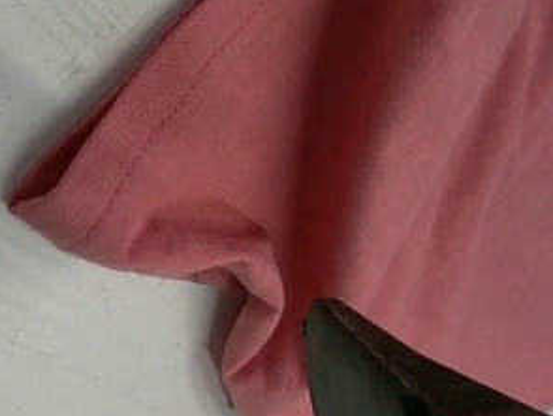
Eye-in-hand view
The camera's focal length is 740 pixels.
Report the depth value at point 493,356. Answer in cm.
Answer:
46.1 cm
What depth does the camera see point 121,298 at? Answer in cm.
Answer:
19.0 cm
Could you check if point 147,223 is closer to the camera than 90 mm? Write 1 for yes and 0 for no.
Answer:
0
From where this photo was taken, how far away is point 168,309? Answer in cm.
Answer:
20.8 cm
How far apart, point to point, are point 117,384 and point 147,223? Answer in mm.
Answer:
70 mm
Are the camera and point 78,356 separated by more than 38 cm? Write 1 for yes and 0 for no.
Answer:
0
